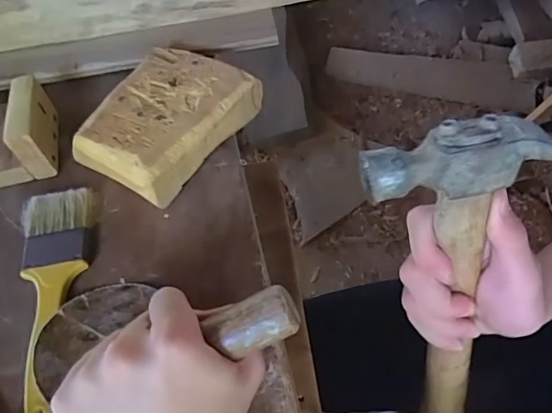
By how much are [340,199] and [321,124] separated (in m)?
0.270

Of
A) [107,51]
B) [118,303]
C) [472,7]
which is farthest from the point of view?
[472,7]

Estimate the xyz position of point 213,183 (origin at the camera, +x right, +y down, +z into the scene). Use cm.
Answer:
(-5.0, -1.8, 38.7)

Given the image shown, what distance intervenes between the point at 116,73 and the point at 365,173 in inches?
12.91

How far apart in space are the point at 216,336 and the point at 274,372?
6.4 centimetres

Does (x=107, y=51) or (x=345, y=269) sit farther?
(x=345, y=269)

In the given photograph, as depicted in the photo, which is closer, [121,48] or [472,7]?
[121,48]

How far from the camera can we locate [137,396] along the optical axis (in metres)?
0.228

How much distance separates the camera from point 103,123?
37.6 centimetres

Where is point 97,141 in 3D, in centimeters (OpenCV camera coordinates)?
(-13.4, -4.9, 36.9)

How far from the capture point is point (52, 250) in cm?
35.5

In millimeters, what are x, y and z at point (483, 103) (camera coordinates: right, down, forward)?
(607, -300, 1360)

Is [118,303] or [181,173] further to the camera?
[181,173]

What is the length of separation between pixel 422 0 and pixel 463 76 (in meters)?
0.322

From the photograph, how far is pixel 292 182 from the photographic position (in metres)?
1.315

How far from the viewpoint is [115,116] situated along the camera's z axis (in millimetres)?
381

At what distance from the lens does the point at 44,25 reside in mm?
477

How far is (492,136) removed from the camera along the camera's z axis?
0.754 feet

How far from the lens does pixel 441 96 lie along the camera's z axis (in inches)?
55.18

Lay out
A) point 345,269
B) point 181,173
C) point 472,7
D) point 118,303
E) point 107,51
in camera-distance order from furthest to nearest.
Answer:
point 472,7, point 345,269, point 107,51, point 181,173, point 118,303

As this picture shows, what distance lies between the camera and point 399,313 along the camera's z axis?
1.887ft

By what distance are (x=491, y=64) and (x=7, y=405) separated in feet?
4.706

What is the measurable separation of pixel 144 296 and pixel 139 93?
0.166 metres
